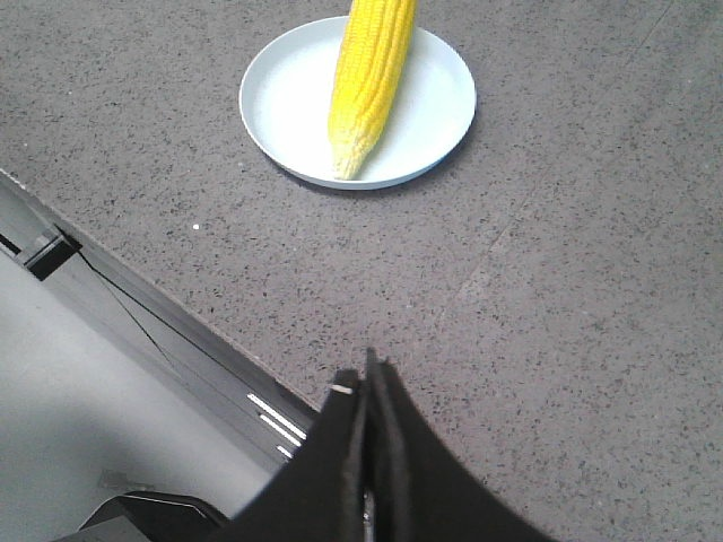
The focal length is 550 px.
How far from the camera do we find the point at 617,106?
0.455m

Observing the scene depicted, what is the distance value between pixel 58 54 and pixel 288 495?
1.739 ft

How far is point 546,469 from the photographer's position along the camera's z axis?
12.19 inches

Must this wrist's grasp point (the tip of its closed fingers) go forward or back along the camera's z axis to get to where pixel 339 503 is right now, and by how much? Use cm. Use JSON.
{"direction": "back", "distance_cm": 4.8}

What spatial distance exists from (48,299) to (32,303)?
0.035 metres

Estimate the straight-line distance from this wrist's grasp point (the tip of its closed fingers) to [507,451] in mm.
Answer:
228

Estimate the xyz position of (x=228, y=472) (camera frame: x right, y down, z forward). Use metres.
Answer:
(-0.255, 0.424, 1.107)

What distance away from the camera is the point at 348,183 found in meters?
0.390

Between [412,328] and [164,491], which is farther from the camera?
[164,491]

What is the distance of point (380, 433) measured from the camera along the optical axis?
0.088 meters

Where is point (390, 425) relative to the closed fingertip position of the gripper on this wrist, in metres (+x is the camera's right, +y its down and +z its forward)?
(0.002, -0.006, -0.029)

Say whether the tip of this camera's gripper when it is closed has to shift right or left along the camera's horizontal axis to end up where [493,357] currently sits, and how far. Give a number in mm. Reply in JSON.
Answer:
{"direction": "right", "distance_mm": 80}

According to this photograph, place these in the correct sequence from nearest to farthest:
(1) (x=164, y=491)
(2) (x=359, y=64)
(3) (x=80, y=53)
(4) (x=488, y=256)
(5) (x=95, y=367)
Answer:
(4) (x=488, y=256)
(2) (x=359, y=64)
(3) (x=80, y=53)
(1) (x=164, y=491)
(5) (x=95, y=367)

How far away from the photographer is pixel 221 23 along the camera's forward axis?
511mm

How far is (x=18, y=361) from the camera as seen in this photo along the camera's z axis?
1.229m

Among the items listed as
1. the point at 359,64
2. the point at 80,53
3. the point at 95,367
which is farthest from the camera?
the point at 95,367

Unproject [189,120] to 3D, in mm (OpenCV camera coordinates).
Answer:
(-135, -110, 448)

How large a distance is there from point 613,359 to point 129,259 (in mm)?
320

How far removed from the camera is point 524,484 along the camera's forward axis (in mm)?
305

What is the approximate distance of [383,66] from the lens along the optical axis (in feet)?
1.355

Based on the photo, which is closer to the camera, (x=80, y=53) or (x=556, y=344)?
(x=556, y=344)

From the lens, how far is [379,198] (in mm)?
407

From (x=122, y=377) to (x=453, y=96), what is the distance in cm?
103.2

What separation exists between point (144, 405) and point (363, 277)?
3.172 ft

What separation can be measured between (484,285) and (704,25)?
35.5cm

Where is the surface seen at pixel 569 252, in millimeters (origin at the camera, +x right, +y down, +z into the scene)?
(145, -4, 383)

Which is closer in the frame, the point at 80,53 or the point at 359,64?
the point at 359,64
